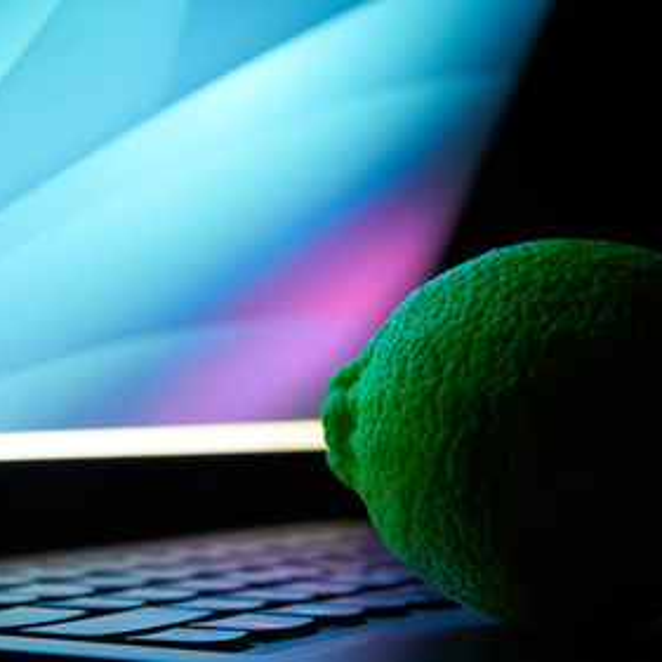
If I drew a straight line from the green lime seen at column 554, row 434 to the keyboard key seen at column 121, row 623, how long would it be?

7.4cm

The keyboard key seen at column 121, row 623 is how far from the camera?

23.2cm

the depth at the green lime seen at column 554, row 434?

20.3cm

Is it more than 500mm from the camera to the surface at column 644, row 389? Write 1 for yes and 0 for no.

0

